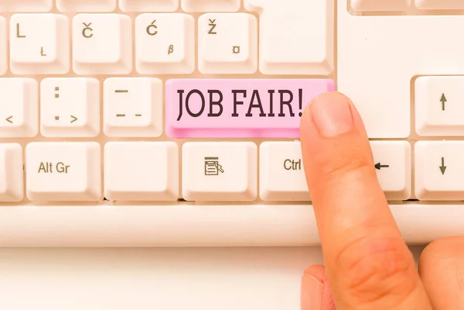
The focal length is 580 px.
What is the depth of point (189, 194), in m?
0.177
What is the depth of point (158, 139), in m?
0.178
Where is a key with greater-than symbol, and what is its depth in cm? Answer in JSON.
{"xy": [69, 107], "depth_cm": 17.5}
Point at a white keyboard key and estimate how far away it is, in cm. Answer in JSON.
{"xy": [220, 171], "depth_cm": 17.5}
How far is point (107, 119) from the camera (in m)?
0.176
